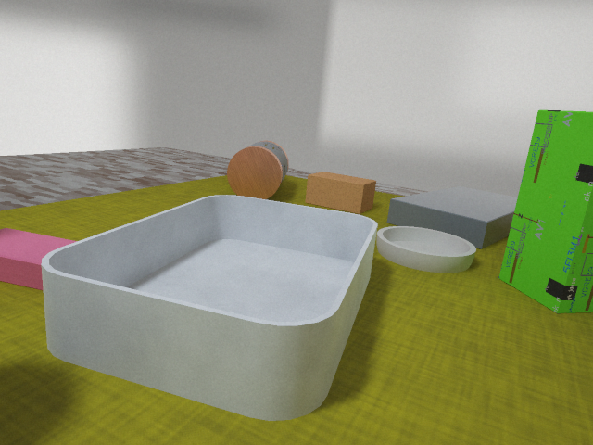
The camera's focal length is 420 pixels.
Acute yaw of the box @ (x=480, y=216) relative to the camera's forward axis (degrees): 41°
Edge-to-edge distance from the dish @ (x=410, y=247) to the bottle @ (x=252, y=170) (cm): 16.0 cm
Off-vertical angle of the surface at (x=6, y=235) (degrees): 90°
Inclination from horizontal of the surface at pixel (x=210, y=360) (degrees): 90°
